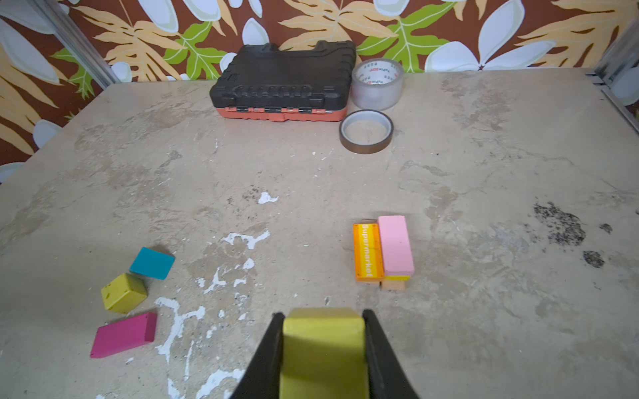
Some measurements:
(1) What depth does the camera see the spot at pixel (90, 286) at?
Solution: Roughly 306 millimeters from the viewpoint.
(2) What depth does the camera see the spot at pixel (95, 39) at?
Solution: Roughly 581 millimeters from the viewpoint.
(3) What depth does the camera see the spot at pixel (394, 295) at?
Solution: Roughly 255 millimeters from the viewpoint.
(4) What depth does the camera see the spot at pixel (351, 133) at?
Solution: Roughly 403 millimeters from the viewpoint.
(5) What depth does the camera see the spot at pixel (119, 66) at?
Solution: Roughly 630 millimeters from the viewpoint.
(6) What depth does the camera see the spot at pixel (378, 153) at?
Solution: Roughly 370 millimeters from the viewpoint.
